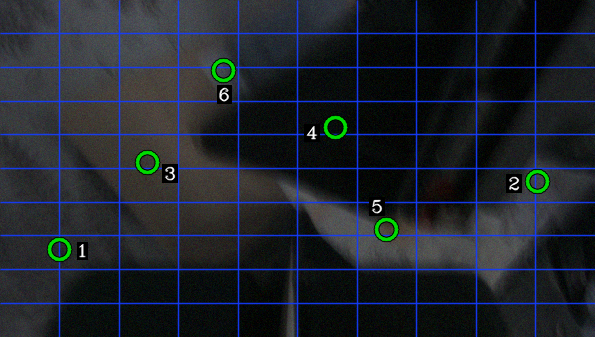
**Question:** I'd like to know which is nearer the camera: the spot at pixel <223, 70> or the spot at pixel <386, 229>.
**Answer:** the spot at pixel <223, 70>

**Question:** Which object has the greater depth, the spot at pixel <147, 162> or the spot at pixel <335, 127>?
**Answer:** the spot at pixel <147, 162>

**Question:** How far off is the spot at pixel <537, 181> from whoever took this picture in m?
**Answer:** 0.278 meters

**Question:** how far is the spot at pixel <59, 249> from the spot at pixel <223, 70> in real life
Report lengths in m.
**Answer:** 0.098 meters

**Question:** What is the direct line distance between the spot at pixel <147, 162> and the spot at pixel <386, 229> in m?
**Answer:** 0.139 meters

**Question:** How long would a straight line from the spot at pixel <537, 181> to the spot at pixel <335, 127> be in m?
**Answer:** 0.275 meters

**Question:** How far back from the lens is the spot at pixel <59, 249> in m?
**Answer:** 0.111 meters

